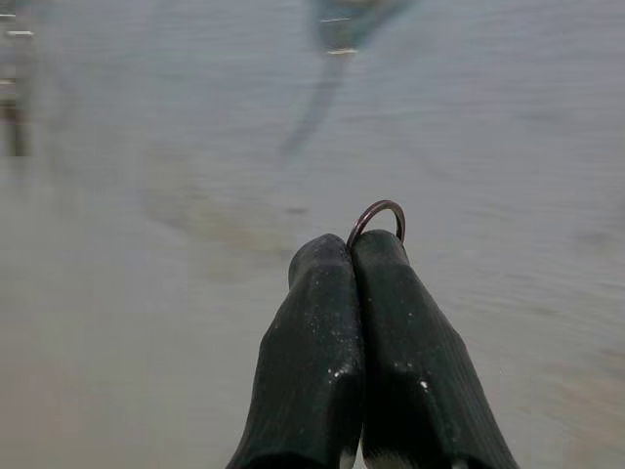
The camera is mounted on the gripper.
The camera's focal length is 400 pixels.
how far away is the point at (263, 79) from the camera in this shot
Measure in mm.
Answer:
201 mm
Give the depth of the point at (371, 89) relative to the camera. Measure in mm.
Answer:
182 mm
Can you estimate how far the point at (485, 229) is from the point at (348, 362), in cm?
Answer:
14.4 cm
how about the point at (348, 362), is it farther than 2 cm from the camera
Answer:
yes
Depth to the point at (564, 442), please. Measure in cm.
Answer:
19.5 cm
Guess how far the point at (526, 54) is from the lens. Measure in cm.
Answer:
15.6 cm
